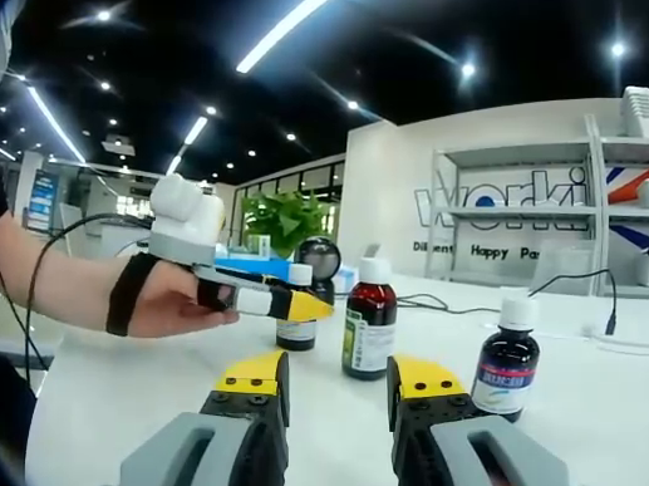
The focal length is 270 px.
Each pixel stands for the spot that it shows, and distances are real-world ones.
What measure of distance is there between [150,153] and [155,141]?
0.823 metres

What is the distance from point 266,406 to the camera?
69 millimetres

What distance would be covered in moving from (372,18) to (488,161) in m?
1.745

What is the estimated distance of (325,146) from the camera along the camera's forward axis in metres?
4.509

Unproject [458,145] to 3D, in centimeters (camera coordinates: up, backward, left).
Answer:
(109.0, -255.2, -148.7)

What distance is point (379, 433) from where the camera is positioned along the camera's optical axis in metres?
0.147

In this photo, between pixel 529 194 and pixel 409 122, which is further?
pixel 409 122

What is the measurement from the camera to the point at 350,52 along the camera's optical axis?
2.180 m

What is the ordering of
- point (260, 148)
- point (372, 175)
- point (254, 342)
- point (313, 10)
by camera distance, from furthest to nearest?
point (260, 148)
point (372, 175)
point (313, 10)
point (254, 342)

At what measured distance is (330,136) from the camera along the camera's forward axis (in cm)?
412.9

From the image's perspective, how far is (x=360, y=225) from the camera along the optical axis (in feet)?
11.605

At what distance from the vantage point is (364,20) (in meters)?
1.716

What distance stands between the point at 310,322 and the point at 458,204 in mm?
2717

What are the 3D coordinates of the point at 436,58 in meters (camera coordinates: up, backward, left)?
(1.821, -1.987, -1.068)

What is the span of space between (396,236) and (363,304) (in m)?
3.027

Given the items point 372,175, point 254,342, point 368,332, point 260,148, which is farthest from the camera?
point 260,148

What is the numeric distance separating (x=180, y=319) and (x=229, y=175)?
6823 mm

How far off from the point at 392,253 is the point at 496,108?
6.975ft

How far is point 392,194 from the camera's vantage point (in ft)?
10.557

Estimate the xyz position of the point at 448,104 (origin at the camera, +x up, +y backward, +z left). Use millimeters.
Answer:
(1629, -2582, -1444)

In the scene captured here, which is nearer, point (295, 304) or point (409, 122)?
point (295, 304)

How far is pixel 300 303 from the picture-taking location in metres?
0.249

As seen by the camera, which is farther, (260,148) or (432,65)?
(260,148)
